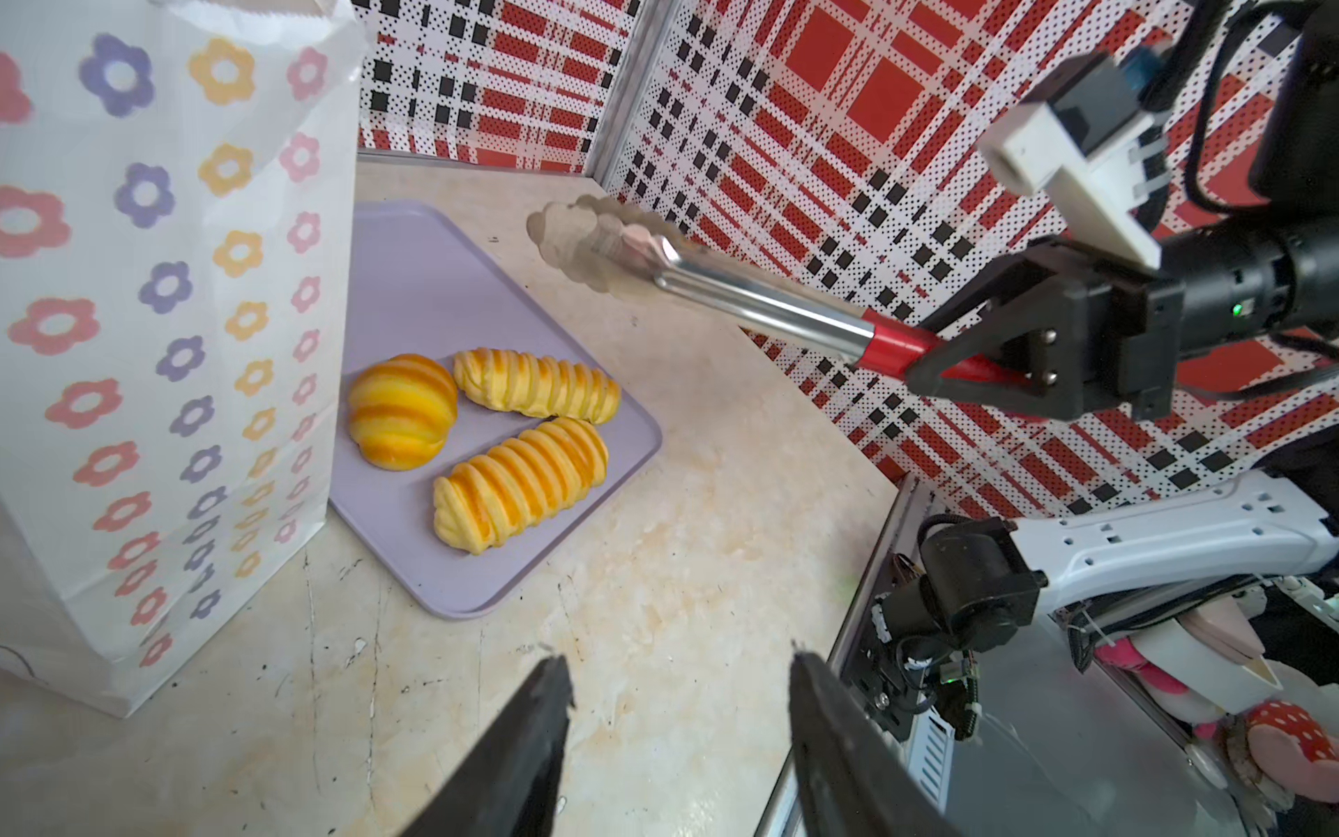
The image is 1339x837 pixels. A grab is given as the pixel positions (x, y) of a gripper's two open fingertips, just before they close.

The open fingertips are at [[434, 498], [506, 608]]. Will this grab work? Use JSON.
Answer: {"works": false, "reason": "finger_hits_object"}

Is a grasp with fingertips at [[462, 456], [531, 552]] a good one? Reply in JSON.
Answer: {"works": true}

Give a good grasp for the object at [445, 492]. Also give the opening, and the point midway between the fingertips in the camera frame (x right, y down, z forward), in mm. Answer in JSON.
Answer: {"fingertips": [[515, 434], [575, 523]], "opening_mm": 88, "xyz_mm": [-109, 48, 379]}

